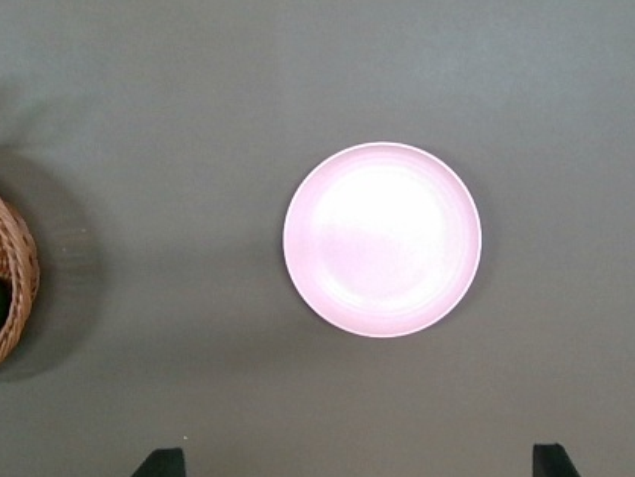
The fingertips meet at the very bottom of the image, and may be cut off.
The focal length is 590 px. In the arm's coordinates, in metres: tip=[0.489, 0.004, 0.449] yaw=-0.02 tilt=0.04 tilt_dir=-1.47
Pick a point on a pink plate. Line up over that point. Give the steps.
Pink plate: pixel (382, 242)
Going straight down, the gripper lands at: (381, 234)
Gap right in the image ≈ 0.000 m
Gap up in the image ≈ -0.008 m
Image right, in the arm's axes = (cos(yaw), sin(yaw)) = (cos(-0.02), sin(-0.02)) = (1.000, -0.020)
Image up, in the arm's axes = (-sin(yaw), cos(yaw)) = (0.020, 1.000)
Move = gap right * image right + gap up * image up = 0.000 * (1.000, -0.020) + (-0.008) * (0.020, 1.000) = (0.000, -0.008) m
Target = tip + move = (0.489, 0.004) + (0.000, -0.008) = (0.489, -0.004) m
Distance to move = sqrt(0.000^2 + (-0.008)^2) = 0.008 m
Lined up already (within 0.02 m)? 0.008 < 0.02, so yes
